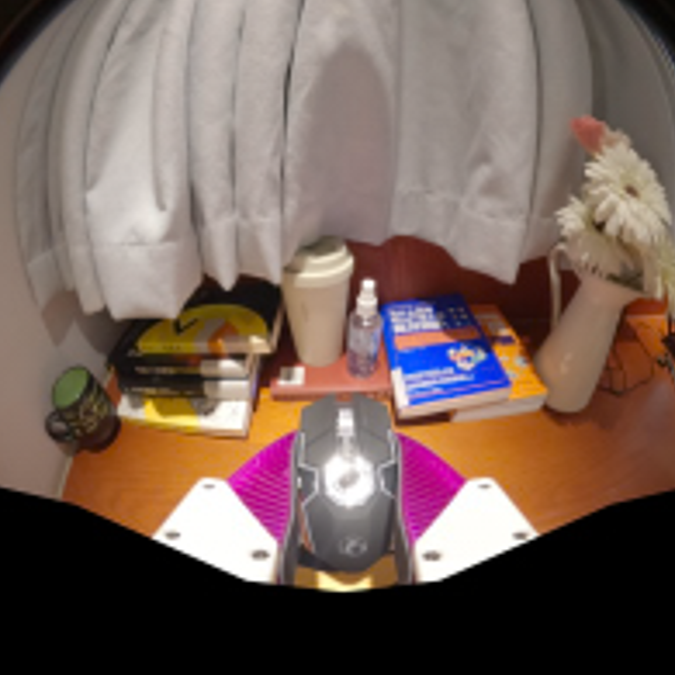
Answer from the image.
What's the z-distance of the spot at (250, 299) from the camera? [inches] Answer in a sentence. The spot at (250, 299) sits about 17.1 inches away.
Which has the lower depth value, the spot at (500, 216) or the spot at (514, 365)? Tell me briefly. Going with the spot at (500, 216).
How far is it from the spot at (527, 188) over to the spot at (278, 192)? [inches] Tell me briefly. Around 9.4 inches, point to point.
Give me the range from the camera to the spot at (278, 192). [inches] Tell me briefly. 9.2 inches, roughly.
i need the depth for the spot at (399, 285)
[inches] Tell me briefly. Roughly 19.1 inches.
